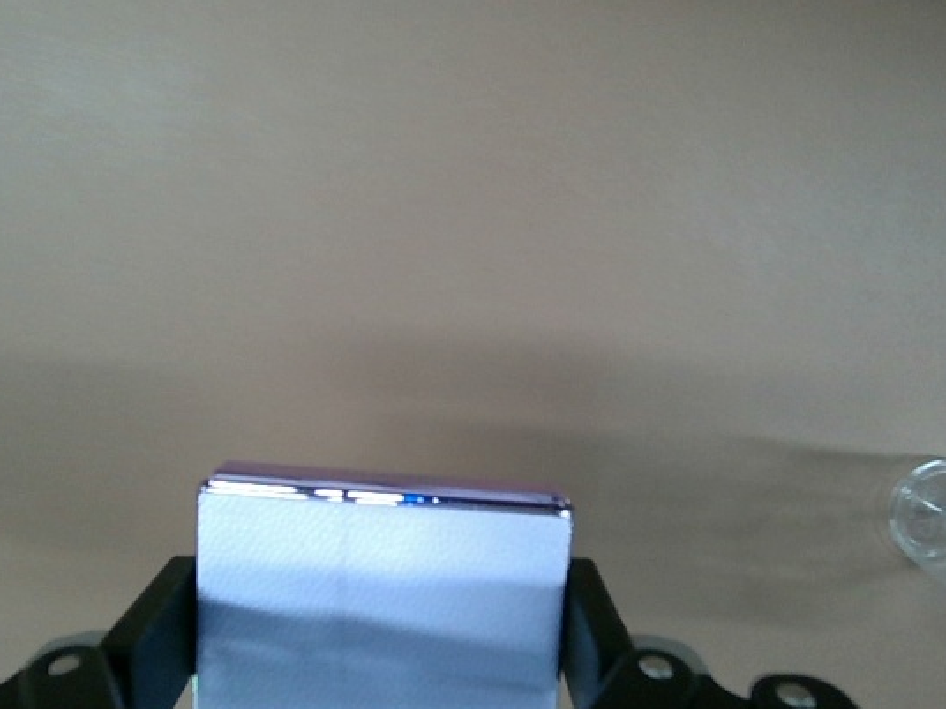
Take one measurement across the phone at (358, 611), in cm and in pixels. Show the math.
Actual size ≈ 7.3 cm
Endpoints: (198, 608), (559, 615)
Size in pixels = √((559 - 198)² + (615 - 608)²) = 361 px
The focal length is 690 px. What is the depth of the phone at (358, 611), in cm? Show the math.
Depth = focal length · actual size / size in pixels = 690 · 7.3 / 361 = 14.0 cm
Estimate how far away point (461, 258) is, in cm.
33.5
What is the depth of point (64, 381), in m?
0.329
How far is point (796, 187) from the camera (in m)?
0.343
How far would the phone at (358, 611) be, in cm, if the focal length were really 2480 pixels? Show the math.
Depth = focal length · actual size / size in pixels = 2480 · 7.3 / 361 = 50.1 cm
